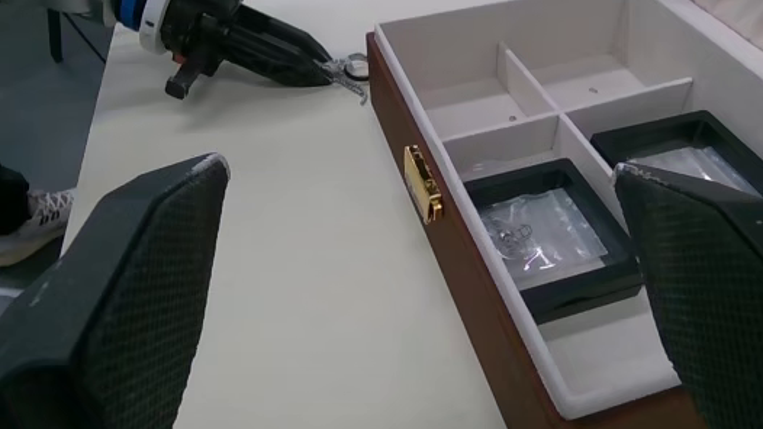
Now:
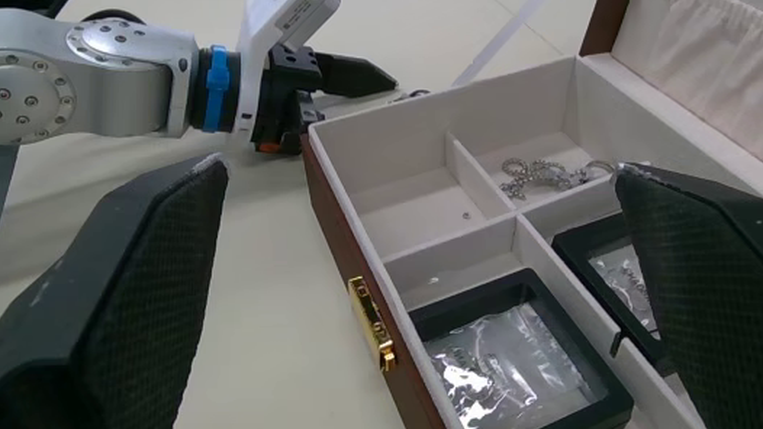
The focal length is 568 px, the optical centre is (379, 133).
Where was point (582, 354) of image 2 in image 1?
[608, 230]
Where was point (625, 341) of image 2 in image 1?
hidden
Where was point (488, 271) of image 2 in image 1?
[529, 163]
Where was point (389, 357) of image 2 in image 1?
[437, 207]
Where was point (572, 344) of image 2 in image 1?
[600, 222]
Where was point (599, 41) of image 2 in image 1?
out of view
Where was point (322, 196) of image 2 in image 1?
[383, 85]
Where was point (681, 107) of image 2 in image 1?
[728, 29]
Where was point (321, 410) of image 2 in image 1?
[372, 261]
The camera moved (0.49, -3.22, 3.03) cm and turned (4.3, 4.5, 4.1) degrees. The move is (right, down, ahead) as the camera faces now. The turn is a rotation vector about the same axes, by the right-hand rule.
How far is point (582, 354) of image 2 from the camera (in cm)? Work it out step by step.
Match in image 1: (608, 230)
Lens distortion: small
Corrected for the turn = (608, 230) rotated by (-4.3, -4.5, -4.1) degrees = (568, 256)
Disparity in y = 256 − 354 = -98 px
Pixels from centre = 256 − 133 = 123 px
Depth = (focal length × move down − pixels from centre × move ahead) / disparity = (568 × (-3.22) − 123 × 3.03) / (-98) = (-1828.96 − 372.69) / (-98) = -2201.65 / (-98) = 22.5 cm
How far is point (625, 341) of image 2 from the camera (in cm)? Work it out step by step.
Match in image 1: hidden, so can't triangulate
Estimated depth ≈ 21.4 cm
